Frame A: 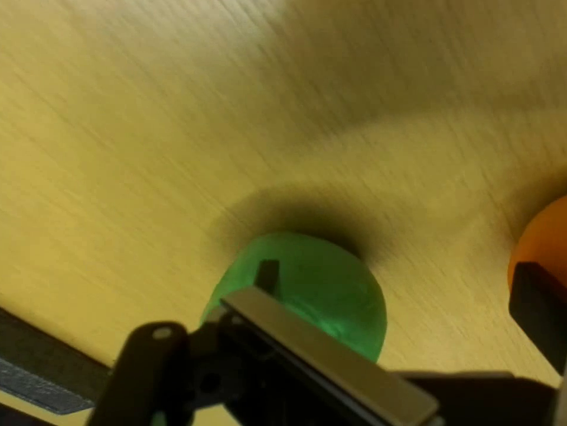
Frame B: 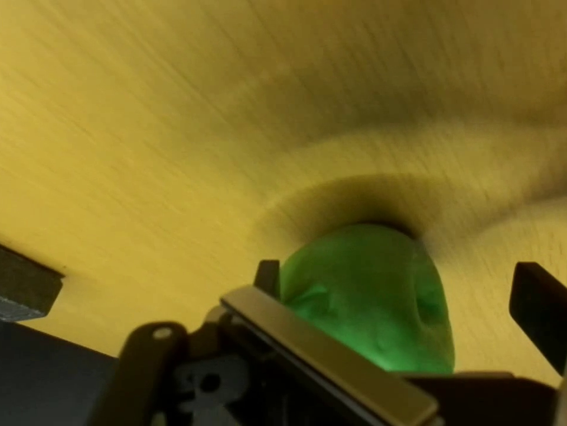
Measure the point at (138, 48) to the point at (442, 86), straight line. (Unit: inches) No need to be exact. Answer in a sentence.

In the real scene, the point at (138, 48) and the point at (442, 86) are separated by 4 inches, point to point.

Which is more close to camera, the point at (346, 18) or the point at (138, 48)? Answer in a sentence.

Of the two, the point at (346, 18) and the point at (138, 48), the one nearest the camera is the point at (346, 18).

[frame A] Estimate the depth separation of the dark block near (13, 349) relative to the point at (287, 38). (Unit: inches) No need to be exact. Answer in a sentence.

Seen from the camera, the dark block near (13, 349) lies further off than the point at (287, 38) by about 6 inches.

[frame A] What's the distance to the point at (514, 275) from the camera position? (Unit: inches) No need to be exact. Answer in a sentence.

The range from the camera to the point at (514, 275) is 6 inches.

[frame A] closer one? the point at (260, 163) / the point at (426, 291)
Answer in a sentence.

Looking at the point at (260, 163) and the point at (426, 291), the camera sits closer to the point at (260, 163).

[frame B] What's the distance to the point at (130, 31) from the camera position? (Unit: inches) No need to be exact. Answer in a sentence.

The z-distance from the camera to the point at (130, 31) is 5 inches.

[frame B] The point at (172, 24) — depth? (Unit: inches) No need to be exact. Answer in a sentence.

The point at (172, 24) has a depth from the camera of 5 inches.

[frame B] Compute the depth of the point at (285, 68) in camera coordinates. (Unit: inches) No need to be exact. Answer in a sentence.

From the lens, the point at (285, 68) is about 5 inches away.

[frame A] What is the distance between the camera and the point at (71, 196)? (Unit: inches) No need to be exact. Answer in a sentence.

The camera sees the point at (71, 196) at a depth of 9 inches.

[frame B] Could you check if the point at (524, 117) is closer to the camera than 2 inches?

no

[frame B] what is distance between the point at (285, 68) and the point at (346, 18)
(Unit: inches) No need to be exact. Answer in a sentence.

The distance separating the point at (285, 68) and the point at (346, 18) is roughly 1 inch.

